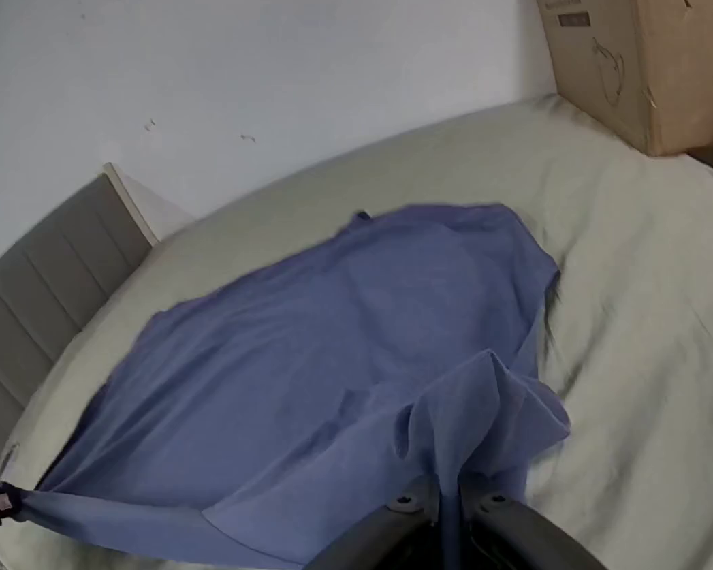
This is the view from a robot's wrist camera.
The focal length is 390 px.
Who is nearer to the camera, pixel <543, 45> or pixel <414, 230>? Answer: Pixel <414, 230> is the nearer one.
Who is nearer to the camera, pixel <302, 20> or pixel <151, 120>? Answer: Pixel <302, 20> is the nearer one.
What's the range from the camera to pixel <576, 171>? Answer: Roughly 46.2 centimeters.
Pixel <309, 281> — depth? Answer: Roughly 49.6 centimeters from the viewpoint.
